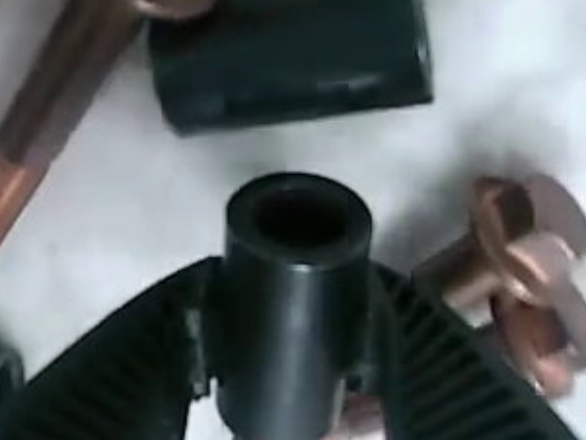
sensor-to-pixel (359, 110) distance (centimeters): 11.2
real distance pixel (359, 110) to pixel (353, 244) (centimeters): 1.8
pixel (285, 63) range from camera (centimeters): 10.9
pixel (353, 244) z distance from camera (centimeters): 11.7
pixel (26, 172) camera range (centimeters): 13.0
distance from camera to pixel (489, 133) (centimeters): 12.4
viewer distance to pixel (308, 36) (centimeters): 10.8
d(pixel (370, 232), pixel (308, 36)) (centimeters): 2.8
